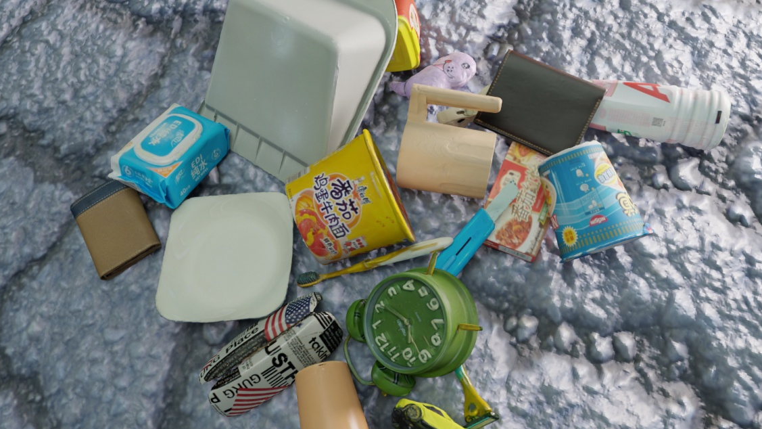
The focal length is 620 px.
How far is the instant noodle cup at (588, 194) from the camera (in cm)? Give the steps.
Edge pixels: (573, 146), (608, 248)
Actual size ≈ 11.5 cm
Apparent size = sqrt((608 - 573)^2 + (248 - 146)^2) = 108 px
Depth = focal length * actual size / apparent size = 620 * 11.5 / 108 = 66.0 cm
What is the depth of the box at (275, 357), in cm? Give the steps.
Edge pixels: (215, 409), (337, 321)
Actual size ≈ 16.8 cm
Apparent size = sqrt((337 - 215)^2 + (409 - 321)^2) = 150 px
Depth = focal length * actual size / apparent size = 620 * 16.8 / 150 = 69.4 cm
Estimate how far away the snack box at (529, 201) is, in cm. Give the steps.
Edge pixels: (539, 153), (503, 251)
Actual size ≈ 12.3 cm
Apparent size = sqrt((539 - 503)^2 + (251 - 153)^2) = 104 px
Depth = focal length * actual size / apparent size = 620 * 12.3 / 104 = 73.3 cm
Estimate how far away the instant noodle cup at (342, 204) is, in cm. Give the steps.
Edge pixels: (362, 131), (413, 241)
Actual size ≈ 13.8 cm
Apparent size = sqrt((413 - 362)^2 + (241 - 131)^2) = 121 px
Depth = focal length * actual size / apparent size = 620 * 13.8 / 121 = 70.7 cm
